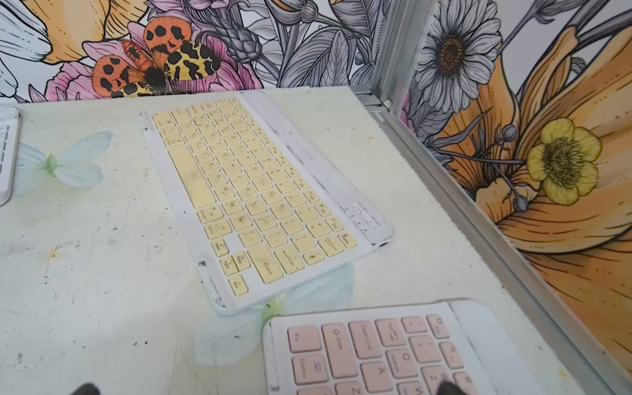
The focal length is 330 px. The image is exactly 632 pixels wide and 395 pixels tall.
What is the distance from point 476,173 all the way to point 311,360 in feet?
0.916

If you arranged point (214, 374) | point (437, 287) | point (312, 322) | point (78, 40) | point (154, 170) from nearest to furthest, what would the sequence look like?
point (214, 374), point (312, 322), point (437, 287), point (154, 170), point (78, 40)

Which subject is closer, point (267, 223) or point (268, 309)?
point (268, 309)

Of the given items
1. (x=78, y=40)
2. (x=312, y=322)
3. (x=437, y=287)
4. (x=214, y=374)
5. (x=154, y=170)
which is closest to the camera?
(x=214, y=374)

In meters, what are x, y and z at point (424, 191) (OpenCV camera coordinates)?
(0.095, -0.004, 0.321)

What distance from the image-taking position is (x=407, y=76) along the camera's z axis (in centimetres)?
46.4

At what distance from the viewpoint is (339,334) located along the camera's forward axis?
0.203 m

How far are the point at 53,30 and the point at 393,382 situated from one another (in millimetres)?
440

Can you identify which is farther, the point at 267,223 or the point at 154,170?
the point at 154,170

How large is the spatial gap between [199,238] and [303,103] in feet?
0.740

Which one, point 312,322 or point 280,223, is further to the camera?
point 280,223

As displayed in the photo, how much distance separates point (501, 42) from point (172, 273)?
1.142ft

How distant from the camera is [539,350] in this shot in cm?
22.4

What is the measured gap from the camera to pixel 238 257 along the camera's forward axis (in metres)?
0.229

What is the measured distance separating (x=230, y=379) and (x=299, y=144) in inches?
8.61

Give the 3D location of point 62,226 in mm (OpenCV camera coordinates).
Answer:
(-193, 20, 226)

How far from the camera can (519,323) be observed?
236 mm

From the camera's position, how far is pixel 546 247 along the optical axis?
0.319m

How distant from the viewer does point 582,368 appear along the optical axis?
0.231 metres

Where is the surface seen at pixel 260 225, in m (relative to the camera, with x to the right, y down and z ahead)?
(-0.044, 0.021, 0.253)

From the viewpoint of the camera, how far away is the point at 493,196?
0.364 m

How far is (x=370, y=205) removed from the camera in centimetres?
29.0

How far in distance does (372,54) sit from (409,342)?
38.7 centimetres
